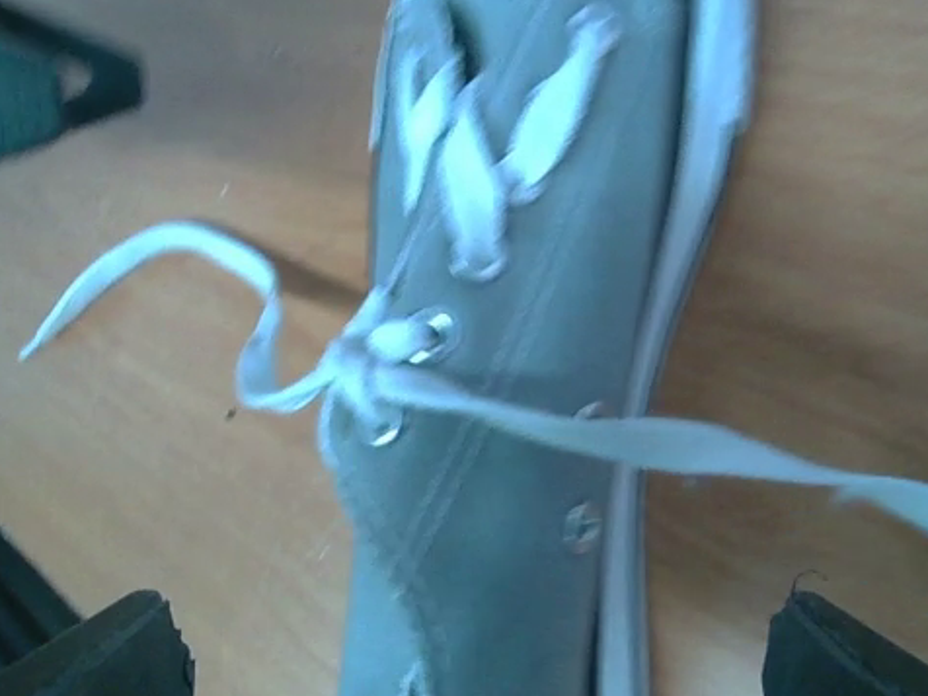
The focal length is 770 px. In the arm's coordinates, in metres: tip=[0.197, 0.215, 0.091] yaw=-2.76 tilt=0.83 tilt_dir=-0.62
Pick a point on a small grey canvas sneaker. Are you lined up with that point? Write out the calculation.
Small grey canvas sneaker: pixel (564, 80)
Going straight down, the gripper lands at: (662, 594)
Gap right in the image ≈ 0.002 m
Gap up in the image ≈ 0.092 m
Image right, in the arm's axes = (cos(yaw), sin(yaw)) = (cos(-2.76), sin(-2.76)) = (-0.928, -0.372)
Image up, in the arm's axes = (-sin(yaw), cos(yaw)) = (0.372, -0.928)
Move = gap right × image right + gap up × image up = 0.002 × (-0.928, -0.372) + 0.092 × (0.372, -0.928) = (0.032, -0.086) m
Goal = tip + move = (0.197, 0.215) + (0.032, -0.086) = (0.229, 0.129) m
Length of the move = √(0.032² + (-0.086)²) = 0.092 m
Lined up (within 0.02 m)? 0.092 ≥ 0.02, so no
